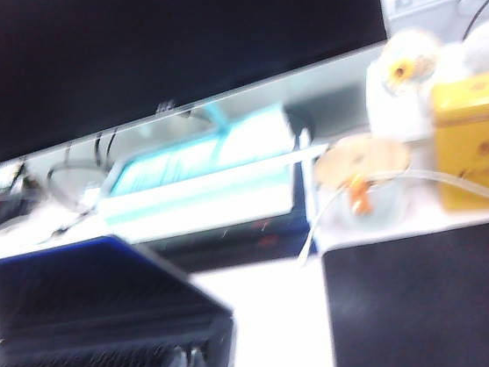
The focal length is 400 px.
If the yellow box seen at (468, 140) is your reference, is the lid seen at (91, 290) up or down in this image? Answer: down
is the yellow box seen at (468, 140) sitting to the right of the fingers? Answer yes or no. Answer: yes
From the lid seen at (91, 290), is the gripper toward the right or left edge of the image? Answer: right
